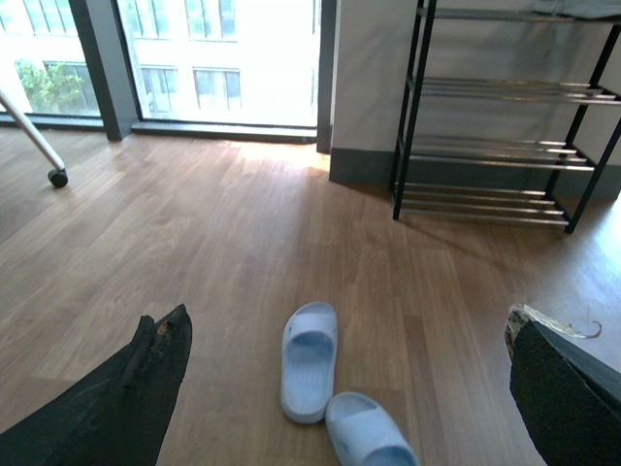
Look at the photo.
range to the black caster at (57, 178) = 1.24 m
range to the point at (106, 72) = 1.45 m
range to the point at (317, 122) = 1.43 m
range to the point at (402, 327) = 0.76 m
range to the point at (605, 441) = 0.07 m
